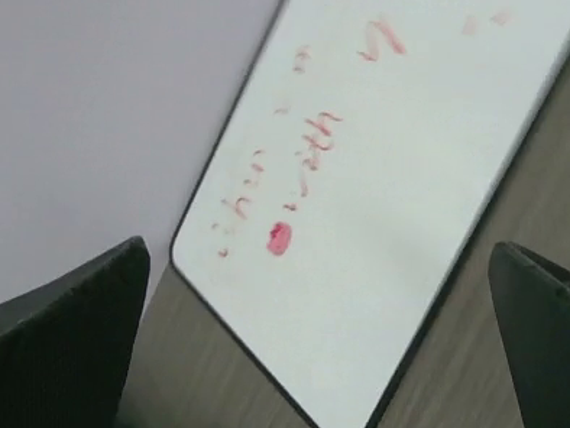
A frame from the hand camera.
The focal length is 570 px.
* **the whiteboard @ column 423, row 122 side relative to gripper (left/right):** Right.
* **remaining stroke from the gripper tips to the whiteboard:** 0.21 m.
